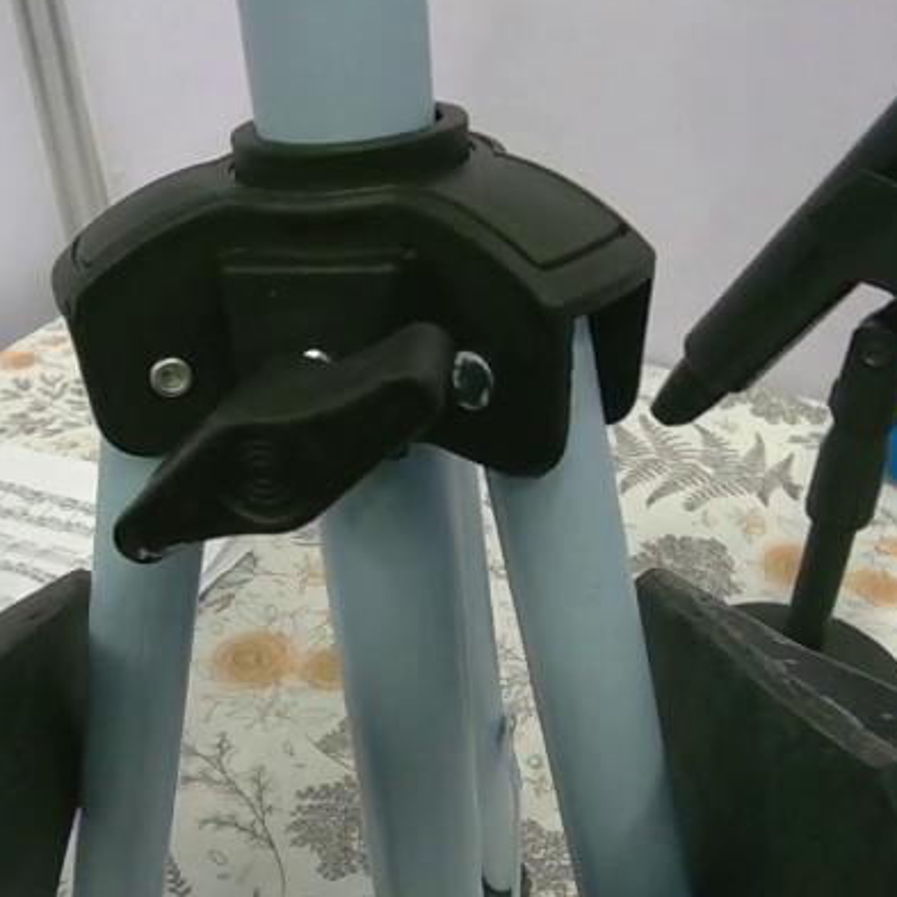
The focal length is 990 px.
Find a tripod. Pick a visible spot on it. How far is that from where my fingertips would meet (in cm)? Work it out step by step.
Where the fingertips would meet: pixel (366, 594), depth ~ 14.9 cm
Tripod: pixel (352, 300), depth ~ 11.0 cm
Forward = object depth - fingertip depth = 11.0 - 14.9 = -3.9 cm
Right of the fingertips ~ -0.1 cm
Down from the fingertips ~ -3.7 cm
Distance = sqrt(forward**2 + right**2 + down**2) = sqrt((-3.9)**2 + (-0.1)**2 + (-3.7)**2) = 5.4 cm
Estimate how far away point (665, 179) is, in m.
0.632
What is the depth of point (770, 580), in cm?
51.1
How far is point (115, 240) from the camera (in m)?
0.113
